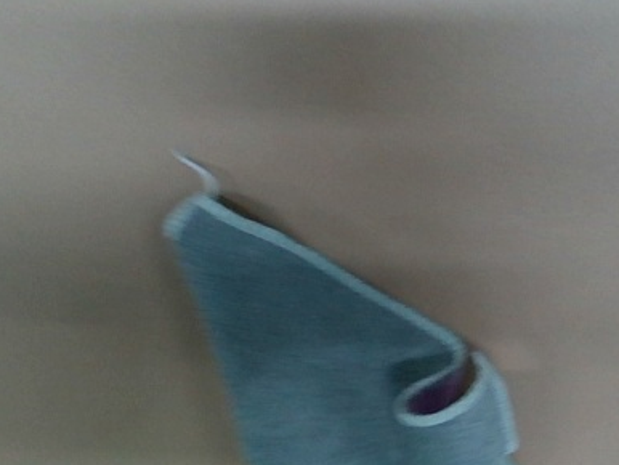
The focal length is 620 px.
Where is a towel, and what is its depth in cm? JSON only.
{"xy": [376, 457], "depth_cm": 30.5}
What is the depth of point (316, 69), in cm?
23.0
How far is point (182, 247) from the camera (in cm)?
26.1
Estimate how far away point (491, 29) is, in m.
0.220
